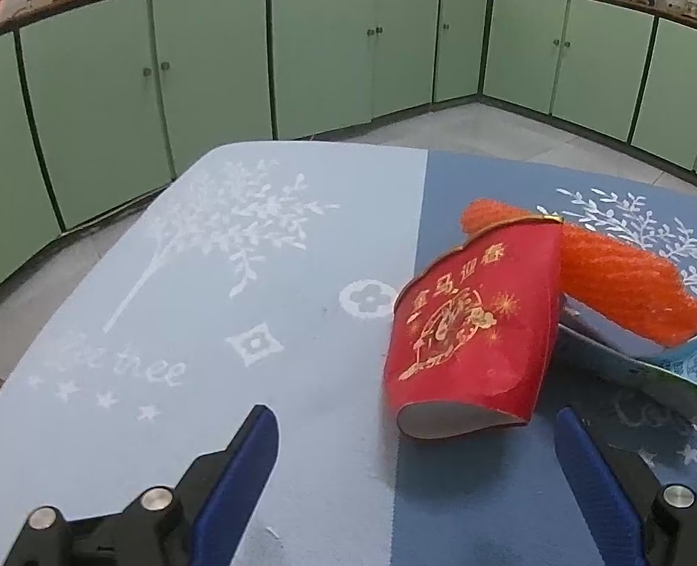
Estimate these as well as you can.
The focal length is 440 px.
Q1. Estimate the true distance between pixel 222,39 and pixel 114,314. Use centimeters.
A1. approx. 133.6 cm

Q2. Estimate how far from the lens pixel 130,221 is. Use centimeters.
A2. approx. 132.7 cm

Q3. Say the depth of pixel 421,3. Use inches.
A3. approx. 65.7 in

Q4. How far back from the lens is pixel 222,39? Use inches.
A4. approx. 49.3 in

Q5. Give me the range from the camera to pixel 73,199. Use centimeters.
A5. approx. 118.0 cm

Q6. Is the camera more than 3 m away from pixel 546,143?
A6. no

